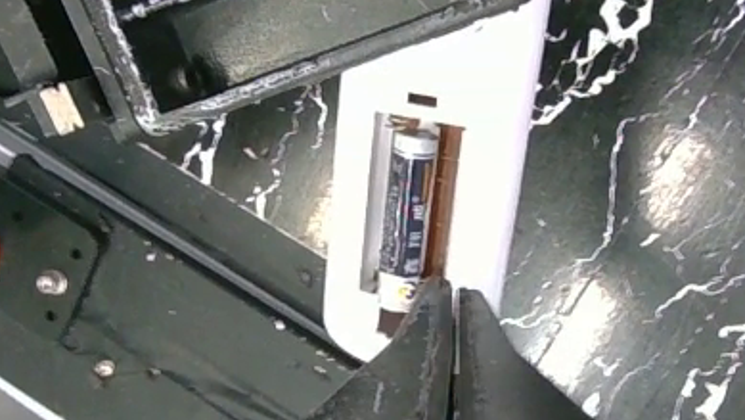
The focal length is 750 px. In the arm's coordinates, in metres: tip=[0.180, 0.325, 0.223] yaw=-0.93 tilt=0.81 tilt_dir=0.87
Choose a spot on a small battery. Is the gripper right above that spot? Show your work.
Small battery: pixel (414, 148)
Spot straight below the gripper: (492, 282)
Offset right in the image ≈ -0.014 m
Offset up in the image ≈ 0.032 m
Image right, in the arm's axes = (cos(yaw), sin(yaw)) = (cos(-0.93), sin(-0.93)) = (0.598, -0.802)
Image up, in the arm's axes = (-sin(yaw), cos(yaw)) = (0.802, 0.598)
Move = offset right × image right + offset up × image up = -0.014 × (0.598, -0.802) + 0.032 × (0.802, 0.598) = (0.017, 0.030) m
Target = tip + move = (0.180, 0.325) + (0.017, 0.030) = (0.197, 0.355) m
Length of the move = √(0.017² + 0.030²) = 0.034 m
Lined up (within 0.02 m)? 0.034 ≥ 0.02, so no
